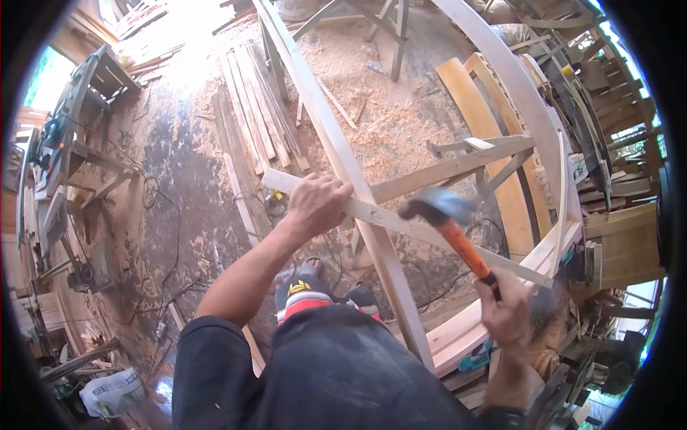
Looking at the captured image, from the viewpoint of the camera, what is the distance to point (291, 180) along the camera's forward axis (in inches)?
15.11

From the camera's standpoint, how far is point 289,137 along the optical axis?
131.3 centimetres

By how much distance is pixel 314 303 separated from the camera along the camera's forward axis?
581 millimetres

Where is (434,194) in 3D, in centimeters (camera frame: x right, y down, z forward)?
(11.4, -2.9, 24.3)

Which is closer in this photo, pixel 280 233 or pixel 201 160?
pixel 280 233

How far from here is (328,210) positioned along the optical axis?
355 millimetres

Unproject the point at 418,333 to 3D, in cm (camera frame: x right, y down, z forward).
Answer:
(17.2, 24.8, 40.8)

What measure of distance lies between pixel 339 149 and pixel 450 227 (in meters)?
0.258

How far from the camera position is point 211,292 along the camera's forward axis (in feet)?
0.921

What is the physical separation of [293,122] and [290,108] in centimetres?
17.6

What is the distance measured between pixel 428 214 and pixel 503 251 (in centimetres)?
185.4

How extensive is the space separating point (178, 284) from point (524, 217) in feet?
8.860

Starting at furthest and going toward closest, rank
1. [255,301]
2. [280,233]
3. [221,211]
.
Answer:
[221,211]
[280,233]
[255,301]

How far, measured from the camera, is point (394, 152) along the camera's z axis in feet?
4.766

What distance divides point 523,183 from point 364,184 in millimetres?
1843

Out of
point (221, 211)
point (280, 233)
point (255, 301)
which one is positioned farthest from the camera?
point (221, 211)

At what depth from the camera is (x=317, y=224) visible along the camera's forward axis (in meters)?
0.357

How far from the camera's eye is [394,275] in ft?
1.315

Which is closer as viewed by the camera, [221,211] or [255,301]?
[255,301]

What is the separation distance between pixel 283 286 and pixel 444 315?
1.284 m

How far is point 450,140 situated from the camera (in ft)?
4.994

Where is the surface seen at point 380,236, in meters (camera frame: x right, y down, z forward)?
(0.078, 0.034, 0.404)
